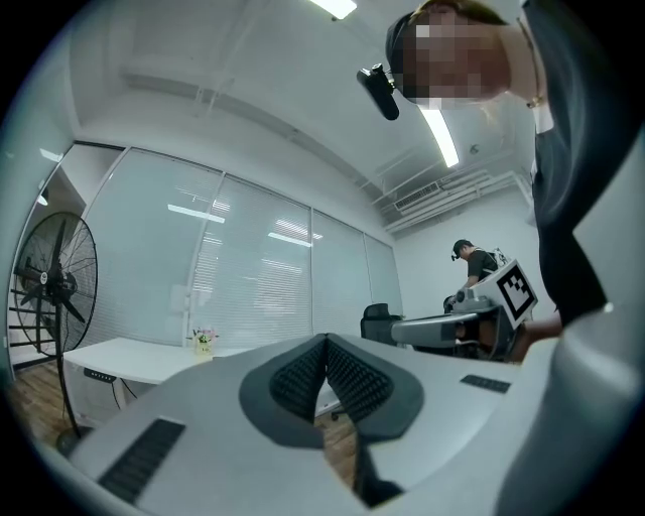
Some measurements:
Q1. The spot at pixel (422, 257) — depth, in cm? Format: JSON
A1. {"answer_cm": 261.2}

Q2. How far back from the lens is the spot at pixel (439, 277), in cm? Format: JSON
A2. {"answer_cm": 228.5}

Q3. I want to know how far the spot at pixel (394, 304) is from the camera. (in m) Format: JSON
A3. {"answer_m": 2.444}

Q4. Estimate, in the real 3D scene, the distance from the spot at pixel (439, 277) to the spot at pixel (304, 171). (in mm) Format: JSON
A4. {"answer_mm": 2792}

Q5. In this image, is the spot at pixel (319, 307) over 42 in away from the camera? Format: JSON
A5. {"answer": true}

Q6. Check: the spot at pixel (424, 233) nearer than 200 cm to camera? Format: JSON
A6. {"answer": false}

